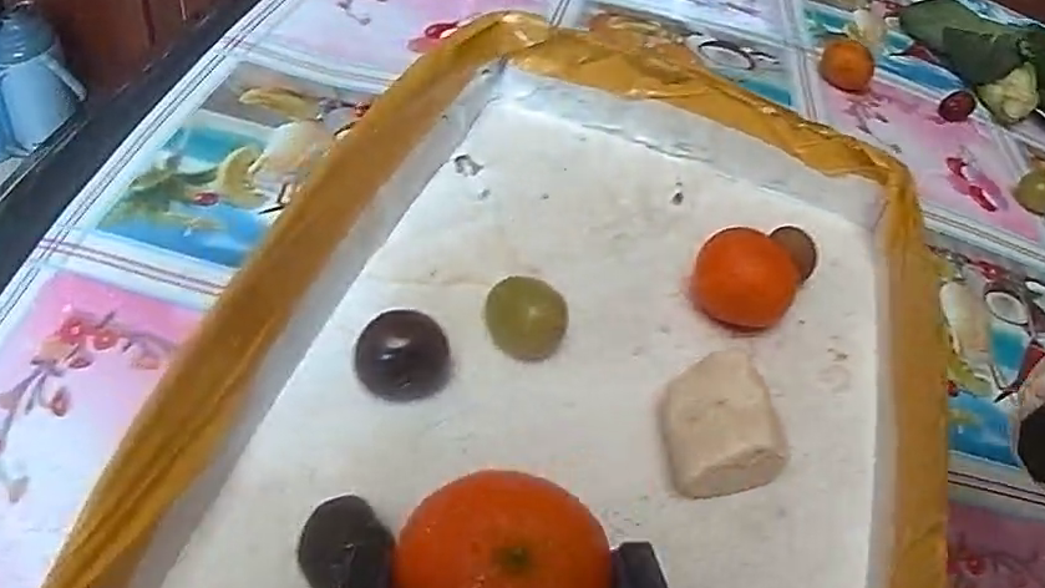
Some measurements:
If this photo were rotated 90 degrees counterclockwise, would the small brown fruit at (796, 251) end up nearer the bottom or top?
Top.

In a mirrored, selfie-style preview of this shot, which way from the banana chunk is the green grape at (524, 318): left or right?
Right.

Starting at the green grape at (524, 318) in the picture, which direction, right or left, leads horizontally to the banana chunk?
Right.

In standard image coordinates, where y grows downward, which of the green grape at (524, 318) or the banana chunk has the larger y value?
The banana chunk.

